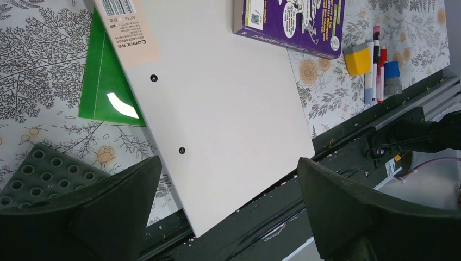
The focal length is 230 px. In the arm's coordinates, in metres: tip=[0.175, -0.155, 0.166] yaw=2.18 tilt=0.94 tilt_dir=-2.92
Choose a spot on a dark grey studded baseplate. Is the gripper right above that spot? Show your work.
Dark grey studded baseplate: pixel (50, 175)
Where the gripper would land: (176, 146)
Error right in the picture ≈ -0.122 m
Error up in the picture ≈ -0.026 m
Picture right, in the arm's axes = (cos(yaw), sin(yaw)) = (cos(2.18), sin(2.18)) = (-0.572, 0.820)
Picture up, in the arm's axes = (-sin(yaw), cos(yaw)) = (-0.820, -0.572)
Move = error right · picture right + error up · picture up = -0.122 · (-0.572, 0.820) + (-0.026) · (-0.820, -0.572) = (0.091, -0.085) m
Target = tip + move = (0.175, -0.155) + (0.091, -0.085) = (0.266, -0.240) m
Distance to move = √(0.091² + (-0.085)²) = 0.125 m
Lined up (within 0.02 m)? 0.125 ≥ 0.02, so no
